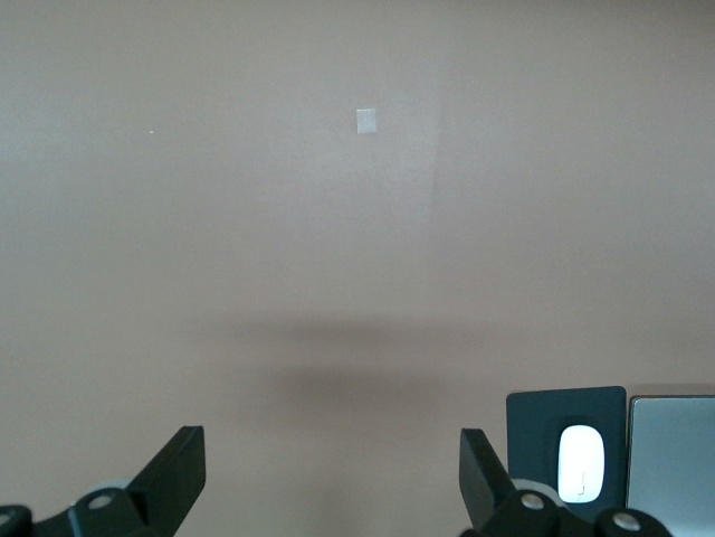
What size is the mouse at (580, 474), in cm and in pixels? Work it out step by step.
Physical size ≈ 10.8 cm
Endpoints: (580, 425), (580, 502)
Size in pixels = 502 − 425 = 77 px
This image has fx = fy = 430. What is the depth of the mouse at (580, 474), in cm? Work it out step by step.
Distance from the camera = focal length × physical size / size in pixels = 430 × 10.8 / 77 = 60.3 cm
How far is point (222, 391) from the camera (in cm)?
59.7
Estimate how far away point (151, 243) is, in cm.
57.6
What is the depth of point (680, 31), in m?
0.524
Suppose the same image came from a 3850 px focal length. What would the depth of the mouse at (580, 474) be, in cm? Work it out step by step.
Distance from the camera = focal length × physical size / size in pixels = 3850 × 10.8 / 77 = 540.0 cm
